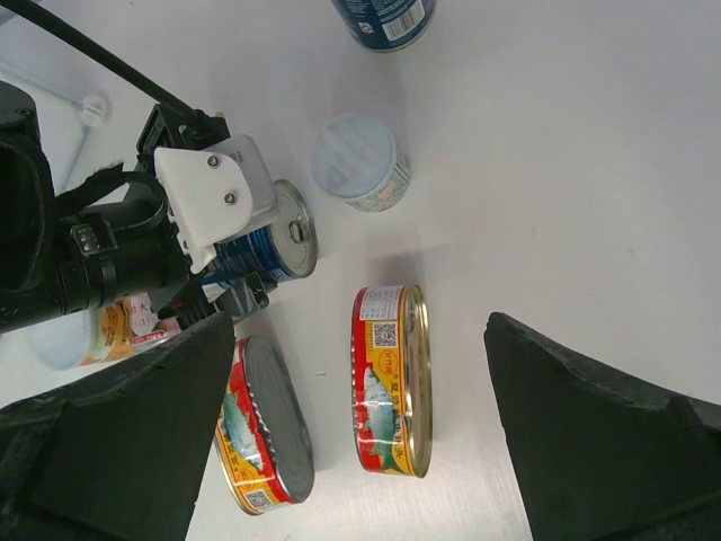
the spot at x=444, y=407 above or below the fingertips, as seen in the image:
below
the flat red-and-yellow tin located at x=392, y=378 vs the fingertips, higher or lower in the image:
lower
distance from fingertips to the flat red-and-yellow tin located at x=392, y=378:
18 cm
